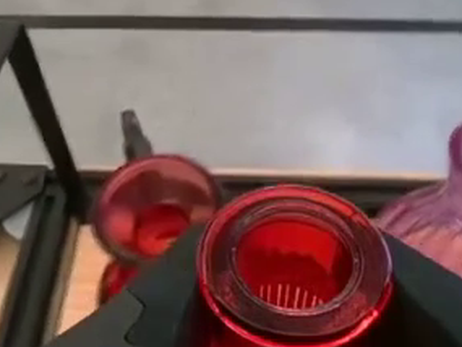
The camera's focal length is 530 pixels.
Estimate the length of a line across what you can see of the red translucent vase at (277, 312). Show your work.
True size ≈ 2.5 cm
Edge pixels: (213, 312), (380, 312)
Apparent size = 380 - 213 = 167 px
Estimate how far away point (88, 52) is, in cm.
165.3
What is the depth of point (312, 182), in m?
0.332
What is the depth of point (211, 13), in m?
1.763
